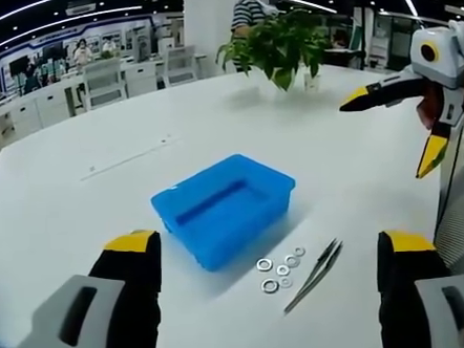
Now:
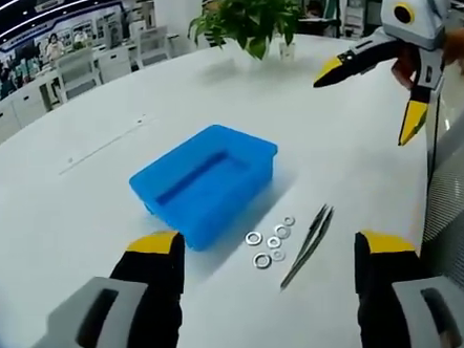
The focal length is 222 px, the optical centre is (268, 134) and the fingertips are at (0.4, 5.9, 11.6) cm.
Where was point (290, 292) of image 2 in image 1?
[294, 316]
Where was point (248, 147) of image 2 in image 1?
[267, 179]
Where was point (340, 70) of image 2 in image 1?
[365, 99]
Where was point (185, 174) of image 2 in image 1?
[205, 198]
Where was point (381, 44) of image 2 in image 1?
[407, 80]
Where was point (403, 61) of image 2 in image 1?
[429, 100]
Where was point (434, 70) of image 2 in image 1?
[455, 108]
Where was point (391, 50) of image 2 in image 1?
[416, 88]
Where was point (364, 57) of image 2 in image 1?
[390, 90]
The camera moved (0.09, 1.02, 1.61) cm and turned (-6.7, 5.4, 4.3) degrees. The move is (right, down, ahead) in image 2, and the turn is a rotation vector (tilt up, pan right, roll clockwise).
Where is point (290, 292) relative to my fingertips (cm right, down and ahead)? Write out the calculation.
Same point in image 1: (294, 316)
Lens distortion: too large to triangulate
Depth by eye ≈ 17.4 cm
Right of the camera ≈ 2.2 cm
Down from the camera ≈ 15.2 cm
From the fingertips = (right, down, depth) − fingertips = (2.2, 15.2, 17.4) − (0.4, 5.9, 11.6) = (1.8, 9.3, 5.8) cm
Would closing now pinch that exact spot? no
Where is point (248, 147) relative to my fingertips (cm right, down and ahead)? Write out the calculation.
Same point in image 1: (267, 179)
Lens distortion: small
With the camera's turn undone = (267, 179) rotated by (6.7, -5.4, -4.3) degrees = (249, 153)
Parallax in y = 153 − 147 = 6 px, too small to triangulate
Depth by eye ≈ 32.1 cm
Right of the camera = (x − centre x) × depth ÷ focal length = (248 − 268) × 32.1 ÷ 222 = -2.9 cm
Down from the camera = (y − centre y) × depth ÷ focal length = (147 − 134) × 32.1 ÷ 222 = 1.9 cm
From the fingertips = (right, down, depth) − fingertips = (-2.9, 1.9, 32.1) − (0.4, 5.9, 11.6) = (-3.3, -4.0, 20.5) cm
Would closing now pinch that exact spot? no
